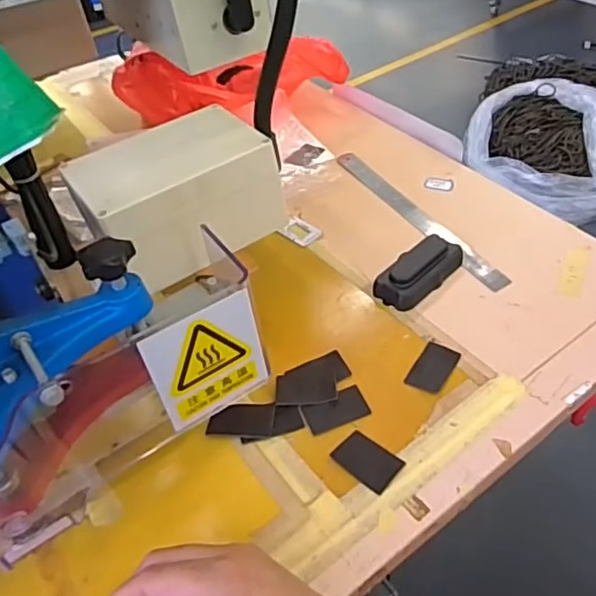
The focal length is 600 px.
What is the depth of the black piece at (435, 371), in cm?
55.9
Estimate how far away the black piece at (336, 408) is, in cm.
53.0
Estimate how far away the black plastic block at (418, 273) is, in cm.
63.9
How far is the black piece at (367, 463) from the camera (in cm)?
49.1
